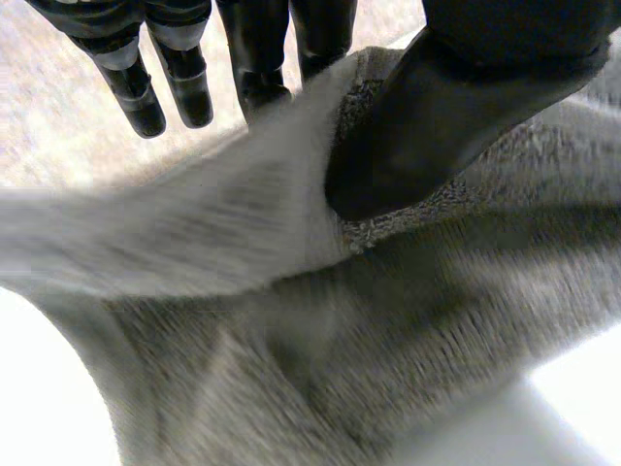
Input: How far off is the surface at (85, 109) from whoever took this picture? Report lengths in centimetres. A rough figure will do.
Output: 57 centimetres
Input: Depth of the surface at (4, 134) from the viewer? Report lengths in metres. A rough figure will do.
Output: 0.55 metres
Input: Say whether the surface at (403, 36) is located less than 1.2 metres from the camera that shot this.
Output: Yes
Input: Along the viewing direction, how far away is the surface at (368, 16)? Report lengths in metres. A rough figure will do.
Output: 0.64 metres
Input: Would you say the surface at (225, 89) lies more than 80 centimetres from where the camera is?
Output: No
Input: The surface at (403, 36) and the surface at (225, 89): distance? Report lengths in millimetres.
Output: 326 millimetres
